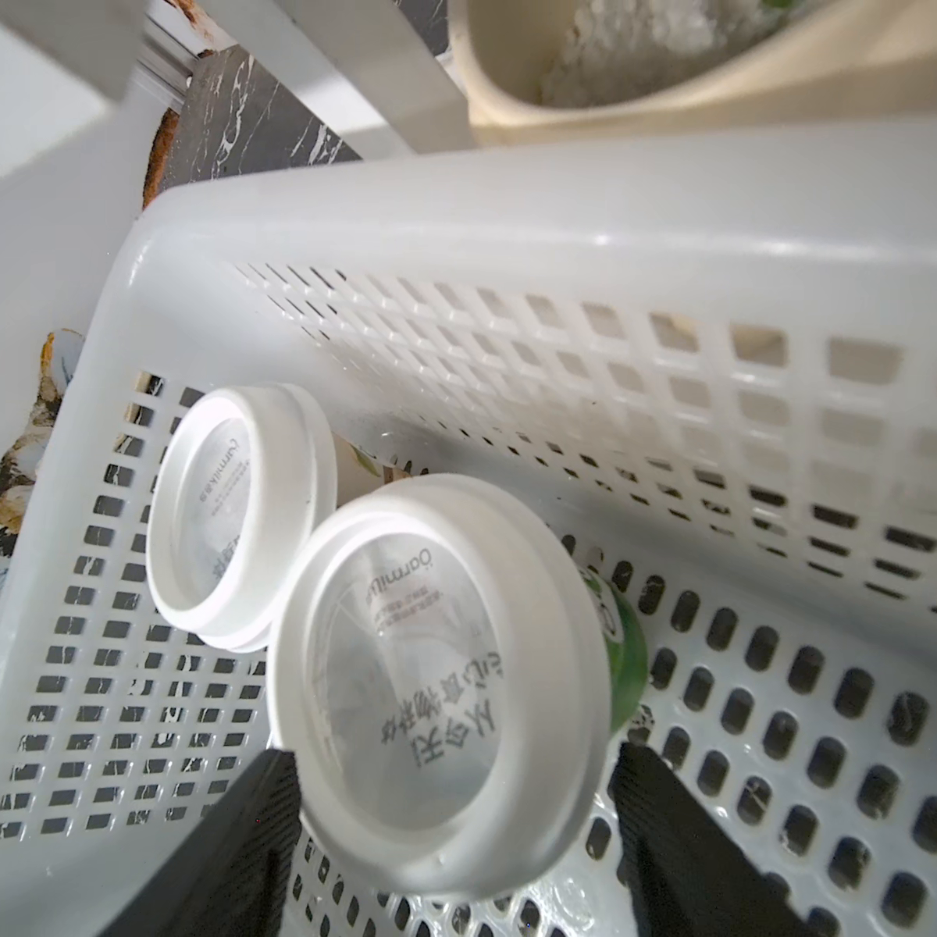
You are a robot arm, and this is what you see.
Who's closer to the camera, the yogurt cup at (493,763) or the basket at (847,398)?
the basket
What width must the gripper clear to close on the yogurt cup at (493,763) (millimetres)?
70 mm
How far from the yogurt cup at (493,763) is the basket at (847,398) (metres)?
0.071 m
